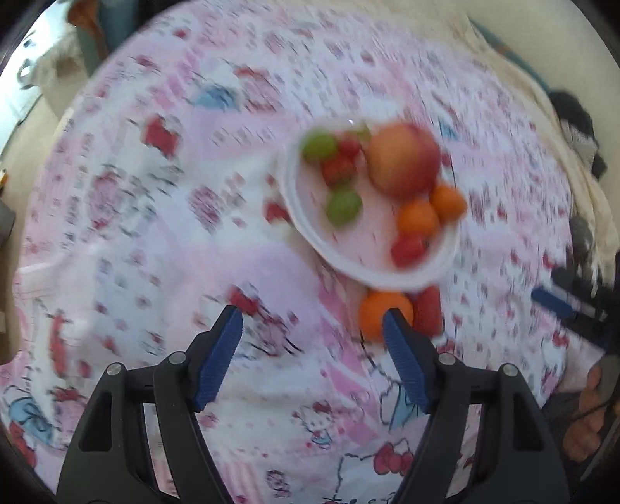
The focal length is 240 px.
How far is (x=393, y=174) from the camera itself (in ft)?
0.665

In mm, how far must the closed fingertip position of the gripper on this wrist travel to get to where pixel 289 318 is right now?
41

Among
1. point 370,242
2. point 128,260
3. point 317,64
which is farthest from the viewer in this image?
point 317,64

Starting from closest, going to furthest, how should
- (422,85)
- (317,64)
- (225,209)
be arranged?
(225,209), (317,64), (422,85)

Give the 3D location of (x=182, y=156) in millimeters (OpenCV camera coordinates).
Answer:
(-117, -84, 183)

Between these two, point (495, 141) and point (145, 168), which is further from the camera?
point (495, 141)

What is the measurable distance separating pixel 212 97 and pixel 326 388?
11.18 inches

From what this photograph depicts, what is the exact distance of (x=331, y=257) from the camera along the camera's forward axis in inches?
6.90

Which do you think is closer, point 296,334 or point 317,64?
point 296,334

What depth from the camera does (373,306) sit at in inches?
6.57

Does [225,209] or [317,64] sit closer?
[225,209]

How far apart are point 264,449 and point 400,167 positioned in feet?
0.819

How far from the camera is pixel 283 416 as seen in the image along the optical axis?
5.45 inches

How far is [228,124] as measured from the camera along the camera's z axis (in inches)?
7.93

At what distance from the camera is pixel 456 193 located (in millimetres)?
204

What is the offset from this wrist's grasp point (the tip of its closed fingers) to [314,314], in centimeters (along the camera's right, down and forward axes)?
(0.2, 1.5, 4.4)

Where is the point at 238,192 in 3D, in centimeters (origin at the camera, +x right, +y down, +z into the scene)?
(-6.4, -4.9, 19.8)

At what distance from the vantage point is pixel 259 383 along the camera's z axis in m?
0.146

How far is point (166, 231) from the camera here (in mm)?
157

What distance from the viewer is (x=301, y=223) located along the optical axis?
18.0 cm

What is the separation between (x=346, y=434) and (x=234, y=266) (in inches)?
5.78

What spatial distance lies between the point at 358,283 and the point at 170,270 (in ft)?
0.487

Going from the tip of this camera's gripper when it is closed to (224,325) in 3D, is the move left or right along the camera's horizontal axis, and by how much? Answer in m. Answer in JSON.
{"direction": "left", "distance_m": 0.036}

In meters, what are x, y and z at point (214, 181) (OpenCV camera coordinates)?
(-0.087, -0.061, 0.197)

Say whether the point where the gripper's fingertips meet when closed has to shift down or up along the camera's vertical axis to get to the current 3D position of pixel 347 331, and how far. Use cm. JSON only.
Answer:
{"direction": "down", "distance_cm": 3.1}

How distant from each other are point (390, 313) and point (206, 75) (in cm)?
31.9

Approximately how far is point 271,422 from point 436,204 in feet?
0.778
